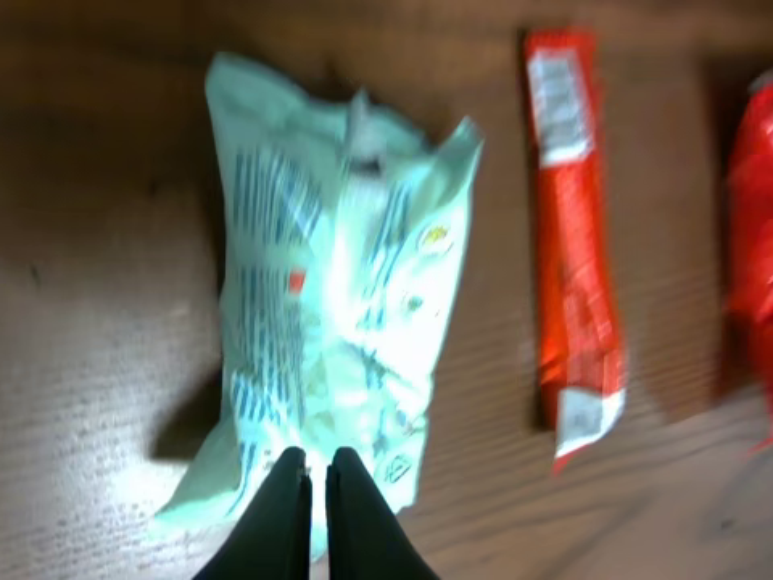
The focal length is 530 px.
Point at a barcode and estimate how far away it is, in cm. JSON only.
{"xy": [558, 103], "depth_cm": 16.8}
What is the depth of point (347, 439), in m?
0.140
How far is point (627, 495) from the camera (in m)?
0.231
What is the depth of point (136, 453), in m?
0.156
